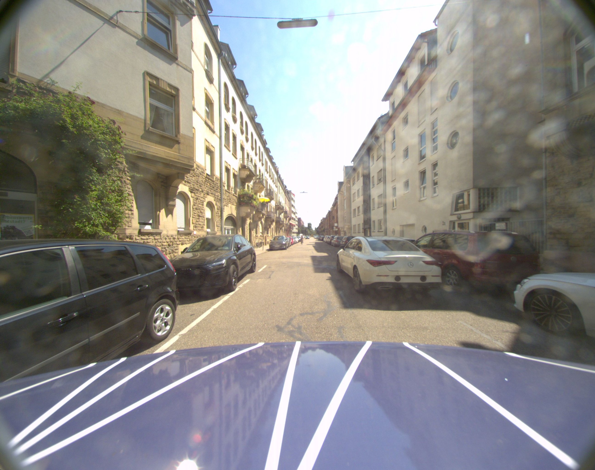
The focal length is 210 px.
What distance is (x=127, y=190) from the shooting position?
765 centimetres

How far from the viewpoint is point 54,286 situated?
200cm

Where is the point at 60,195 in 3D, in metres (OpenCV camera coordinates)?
(-6.95, -1.22, 6.09)

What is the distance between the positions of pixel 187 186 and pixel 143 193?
3.00 m

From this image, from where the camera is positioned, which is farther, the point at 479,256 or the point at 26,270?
the point at 479,256

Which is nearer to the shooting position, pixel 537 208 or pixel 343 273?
pixel 343 273

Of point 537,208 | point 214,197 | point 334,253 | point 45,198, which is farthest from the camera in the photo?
point 334,253

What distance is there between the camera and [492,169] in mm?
10411

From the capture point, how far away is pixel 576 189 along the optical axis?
6.52 m

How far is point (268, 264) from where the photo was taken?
11.6 metres

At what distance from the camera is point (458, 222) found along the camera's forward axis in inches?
464

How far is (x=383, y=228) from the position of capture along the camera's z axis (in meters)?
23.6

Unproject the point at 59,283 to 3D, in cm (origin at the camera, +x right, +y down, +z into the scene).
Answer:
(-229, 44, 200)

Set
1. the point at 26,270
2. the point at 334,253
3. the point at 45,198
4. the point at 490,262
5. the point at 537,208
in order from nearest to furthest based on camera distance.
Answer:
1. the point at 26,270
2. the point at 490,262
3. the point at 45,198
4. the point at 537,208
5. the point at 334,253

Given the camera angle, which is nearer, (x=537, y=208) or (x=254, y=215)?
(x=537, y=208)

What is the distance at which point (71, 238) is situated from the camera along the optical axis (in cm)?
630

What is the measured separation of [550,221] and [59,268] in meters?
12.3

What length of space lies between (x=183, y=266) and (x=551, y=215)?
11.9m

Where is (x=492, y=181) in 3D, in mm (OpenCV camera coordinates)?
(9653, -2778, 10410)

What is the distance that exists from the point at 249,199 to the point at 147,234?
1297 cm

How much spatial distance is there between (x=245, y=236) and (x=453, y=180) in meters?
18.2

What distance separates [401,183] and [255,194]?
1459 cm

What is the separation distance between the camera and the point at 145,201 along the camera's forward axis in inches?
348
